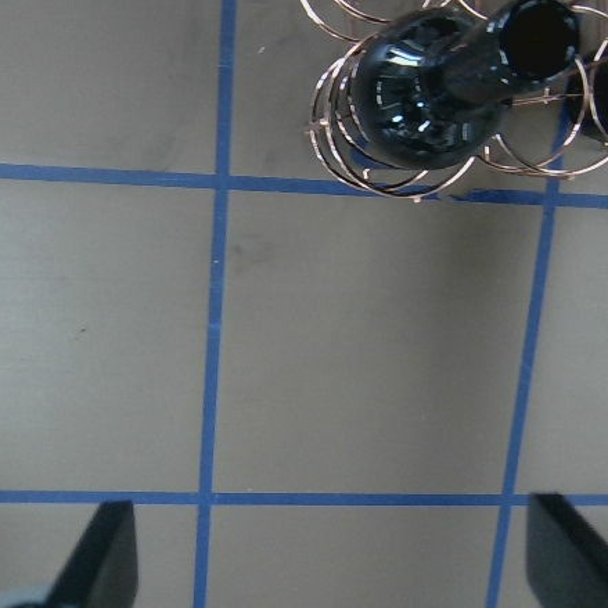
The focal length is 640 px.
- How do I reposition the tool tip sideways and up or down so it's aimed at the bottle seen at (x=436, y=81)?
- 5.0 centimeters right, 12.7 centimeters up
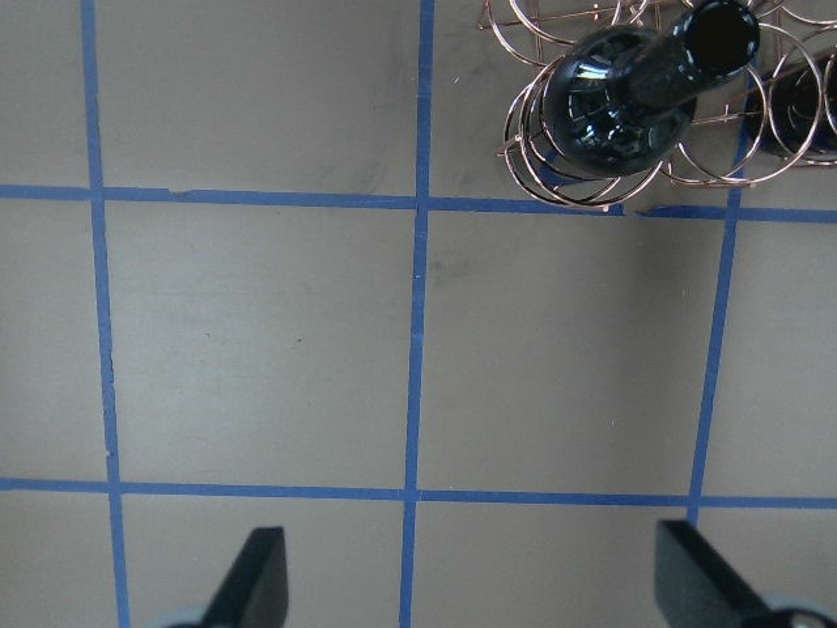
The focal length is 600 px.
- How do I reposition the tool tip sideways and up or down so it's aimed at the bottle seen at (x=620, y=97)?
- 7.5 centimeters right, 14.4 centimeters up
